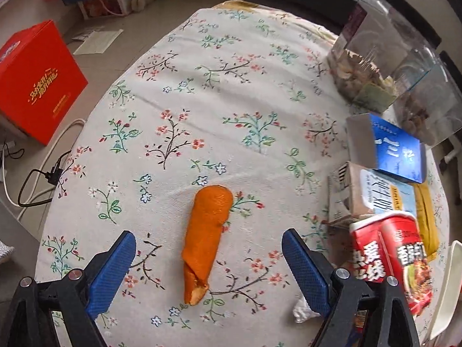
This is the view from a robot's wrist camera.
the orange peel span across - 2.4cm
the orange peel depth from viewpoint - 13.0cm
